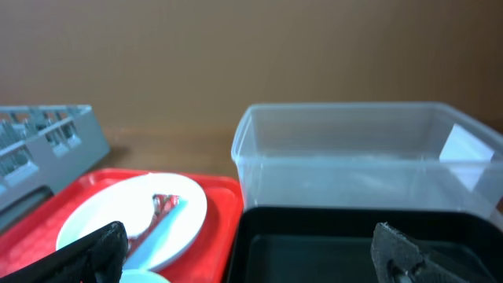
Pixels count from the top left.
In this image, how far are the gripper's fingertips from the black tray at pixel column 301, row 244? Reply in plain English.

23.3 cm from the fingertips.

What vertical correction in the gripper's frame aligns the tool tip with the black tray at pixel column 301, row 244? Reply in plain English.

Move the gripper 16.6 cm down.

